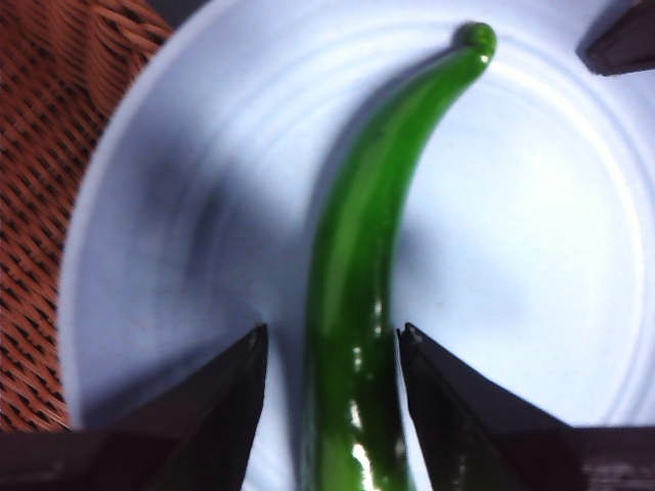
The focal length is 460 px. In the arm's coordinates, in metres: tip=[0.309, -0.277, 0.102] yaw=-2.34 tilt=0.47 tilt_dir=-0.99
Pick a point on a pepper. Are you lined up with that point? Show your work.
Pepper: at (353, 442)
Where the gripper would land: (334, 339)
Error right in the image ≈ 0.004 m
Error up in the image ≈ -0.026 m
Image right, in the arm's axes = (cos(yaw), sin(yaw)) = (cos(-2.34), sin(-2.34)) = (-0.696, -0.718)
Image up, in the arm's axes = (-sin(yaw), cos(yaw)) = (0.718, -0.696)
Move = error right × image right + error up × image up = 0.004 × (-0.696, -0.718) + (-0.026) × (0.718, -0.696) = (-0.021, 0.015) m
New position = tip + move = (0.309, -0.277) + (-0.021, 0.015) = (0.288, -0.262) m
Length of the move = √((-0.021)² + 0.015²) = 0.026 m
Lined up (within 0.02 m)? 0.026 ≥ 0.02, so no
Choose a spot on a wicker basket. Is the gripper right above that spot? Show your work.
Wicker basket: at (72, 53)
Where the gripper would land: (334, 339)
Error right in the image ≈ -0.100 m
Error up in the image ≈ 0.111 m
Image right, in the arm's axes = (cos(yaw), sin(yaw)) = (cos(-2.34), sin(-2.34)) = (-0.696, -0.718)
Image up, in the arm's axes = (-sin(yaw), cos(yaw)) = (0.718, -0.696)
Move = error right × image right + error up × image up = -0.100 × (-0.696, -0.718) + 0.111 × (0.718, -0.696) = (0.149, -0.005) m
New position = tip + move = (0.309, -0.277) + (0.149, -0.005) = (0.458, -0.282) m
Length of the move = √(0.149² + (-0.005)²) = 0.149 m
Lined up (within 0.02 m)? 0.149 ≥ 0.02, so no
